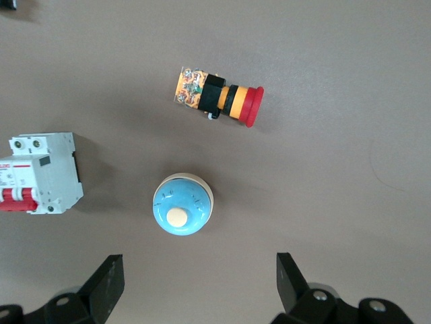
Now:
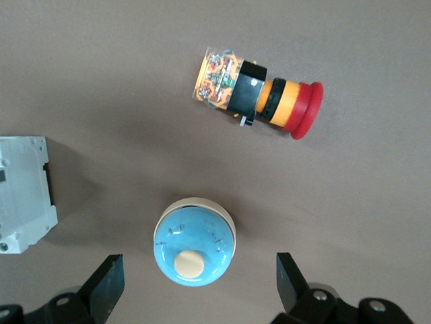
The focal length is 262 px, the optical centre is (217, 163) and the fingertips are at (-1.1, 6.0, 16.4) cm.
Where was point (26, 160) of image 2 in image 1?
[61, 149]
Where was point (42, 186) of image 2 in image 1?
[72, 168]
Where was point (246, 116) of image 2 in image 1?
[212, 112]
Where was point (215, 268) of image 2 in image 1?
[196, 221]
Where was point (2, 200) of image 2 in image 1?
[49, 176]
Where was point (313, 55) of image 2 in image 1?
[261, 66]
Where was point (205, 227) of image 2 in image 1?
[188, 192]
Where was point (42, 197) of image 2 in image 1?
[72, 176]
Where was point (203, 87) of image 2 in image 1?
[181, 94]
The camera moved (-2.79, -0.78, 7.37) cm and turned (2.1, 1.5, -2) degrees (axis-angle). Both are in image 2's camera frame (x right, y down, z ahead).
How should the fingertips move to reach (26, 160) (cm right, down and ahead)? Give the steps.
In image 1: (61, 149)
Lens distortion: small
Without the rotation = (61, 149) rotated by (-2.1, -1.5, 2) degrees = (52, 153)
Disparity in x = 52 − 26 = 26 px
Pixels from centre = 52 − 217 = -165 px
Depth = (focal length × move right − pixels from centre × move ahead) / disparity = (262 × (-2.79) − (-165) × 7.37) / 26 = (-730.98 − (-1216.05)) / 26 = 485.07 / 26 = 18.7 cm
Right of the camera ≈ -13.8 cm
Down from the camera ≈ -0.2 cm
Offset = (right, down, depth) − fingertips = (-13.8, -0.2, 18.7) − (-1.1, 6.0, 16.4) = (-12.7, -6.2, 2.3) cm
Would closing now pinch that exact spot? no
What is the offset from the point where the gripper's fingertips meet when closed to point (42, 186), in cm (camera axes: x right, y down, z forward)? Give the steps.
In image 1: (72, 168)
Lens distortion: small
Without the rotation = (72, 168) rotated by (-2.1, -1.5, 2) degrees = (62, 172)
Disparity in x = 62 − 42 = 20 px
Pixels from centre = 62 − 217 = -155 px
Depth = (focal length × move right − pixels from centre × move ahead) / disparity = (262 × (-2.79) − (-155) × 7.37) / 20 = (-730.98 − (-1142.35)) / 20 = 411.37 / 20 = 20.6 cm
Right of the camera ≈ -13.9 cm
Down from the camera ≈ 1.9 cm
Offset = (right, down, depth) − fingertips = (-13.9, 1.9, 20.6) − (-1.1, 6.0, 16.4) = (-12.8, -4.1, 4.2) cm
Would closing now pinch that exact spot? no
